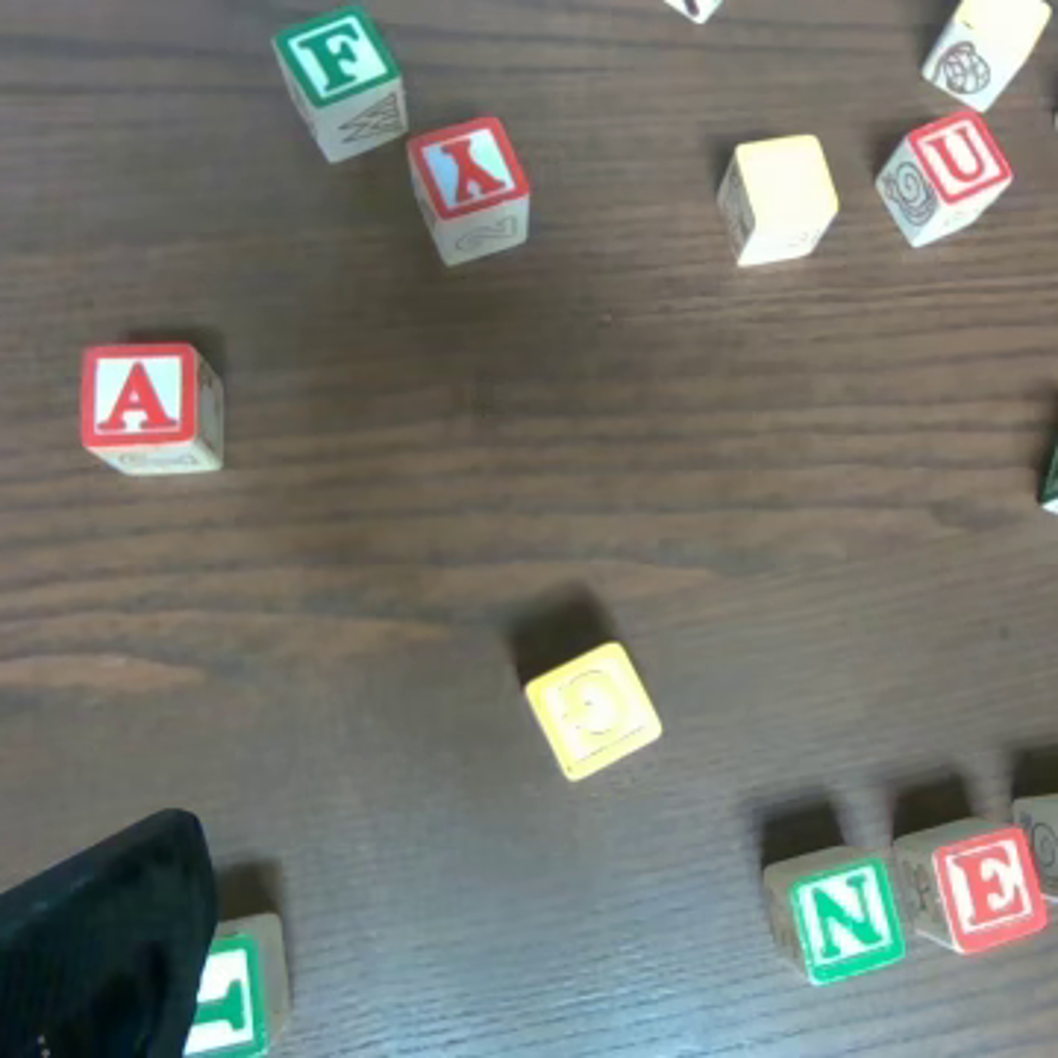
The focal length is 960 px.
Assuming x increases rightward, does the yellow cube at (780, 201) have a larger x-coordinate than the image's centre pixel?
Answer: Yes
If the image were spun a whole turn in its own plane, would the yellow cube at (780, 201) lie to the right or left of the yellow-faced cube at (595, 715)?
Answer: Right
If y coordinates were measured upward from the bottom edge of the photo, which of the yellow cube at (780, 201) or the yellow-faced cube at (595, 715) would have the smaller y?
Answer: The yellow-faced cube
